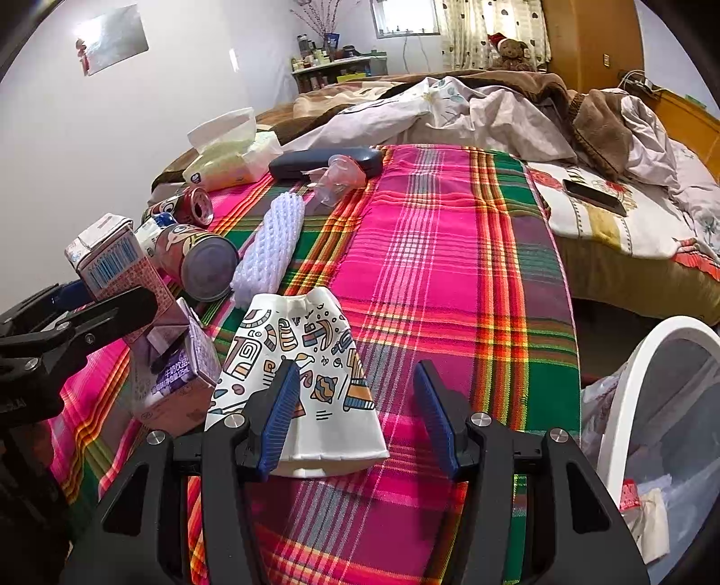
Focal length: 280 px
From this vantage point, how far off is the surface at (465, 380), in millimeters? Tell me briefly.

The surface at (465, 380) is at a depth of 126 millimeters.

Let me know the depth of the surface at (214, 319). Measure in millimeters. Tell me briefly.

The surface at (214, 319) appears at a camera distance of 187 millimeters.

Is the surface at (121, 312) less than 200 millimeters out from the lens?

Yes.

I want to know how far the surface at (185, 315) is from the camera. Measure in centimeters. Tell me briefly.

The surface at (185, 315) has a depth from the camera of 13.4 centimeters.

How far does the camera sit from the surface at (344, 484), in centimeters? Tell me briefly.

The surface at (344, 484) lies at roughly 10.4 centimeters from the camera.

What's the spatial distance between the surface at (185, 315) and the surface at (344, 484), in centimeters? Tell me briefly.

The surface at (185, 315) and the surface at (344, 484) sit about 12.0 centimeters from each other.

